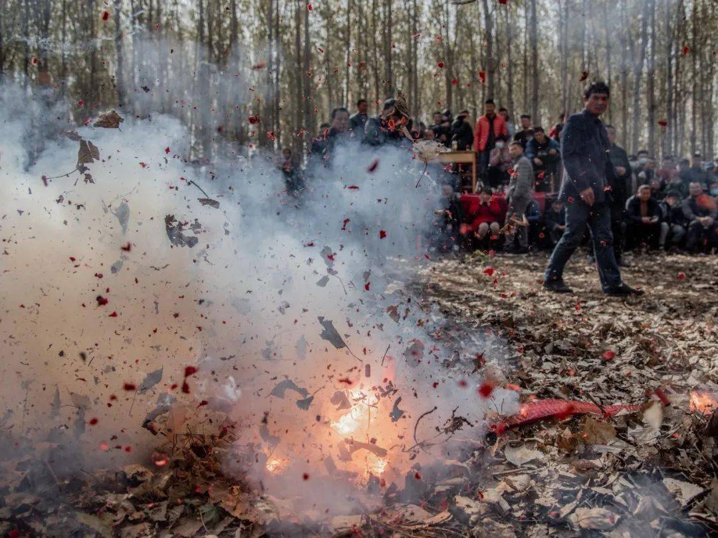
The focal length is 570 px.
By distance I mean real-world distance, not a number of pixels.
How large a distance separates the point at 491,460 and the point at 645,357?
214 centimetres

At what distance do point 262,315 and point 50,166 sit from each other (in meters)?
1.52

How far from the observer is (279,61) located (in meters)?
21.2

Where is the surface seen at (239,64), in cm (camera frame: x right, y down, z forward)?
(-459, -782, 2197)

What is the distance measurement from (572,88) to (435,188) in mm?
27731

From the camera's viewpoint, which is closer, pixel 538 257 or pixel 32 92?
pixel 32 92

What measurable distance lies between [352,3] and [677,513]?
79.2ft

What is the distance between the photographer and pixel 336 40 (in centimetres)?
2664

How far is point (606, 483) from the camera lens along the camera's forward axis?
250 cm

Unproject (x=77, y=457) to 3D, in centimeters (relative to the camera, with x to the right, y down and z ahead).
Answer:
(-131, 88, 268)

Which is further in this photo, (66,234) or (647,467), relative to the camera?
(66,234)

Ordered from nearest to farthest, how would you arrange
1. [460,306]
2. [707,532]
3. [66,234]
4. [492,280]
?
[707,532], [66,234], [460,306], [492,280]

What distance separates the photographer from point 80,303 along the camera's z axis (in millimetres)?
3102

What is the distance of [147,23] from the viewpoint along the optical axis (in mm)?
20109

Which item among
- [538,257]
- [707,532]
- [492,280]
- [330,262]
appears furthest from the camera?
[538,257]

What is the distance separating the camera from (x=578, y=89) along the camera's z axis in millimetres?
33344

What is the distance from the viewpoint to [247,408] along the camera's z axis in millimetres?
3016

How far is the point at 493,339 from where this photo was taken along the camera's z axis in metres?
4.79

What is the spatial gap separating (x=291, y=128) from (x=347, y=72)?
11.6ft

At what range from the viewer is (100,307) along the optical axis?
313 cm

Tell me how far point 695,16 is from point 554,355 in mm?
21097

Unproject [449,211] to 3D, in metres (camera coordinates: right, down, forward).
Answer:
(1.55, -0.99, 9.91)

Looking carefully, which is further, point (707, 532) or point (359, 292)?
point (359, 292)
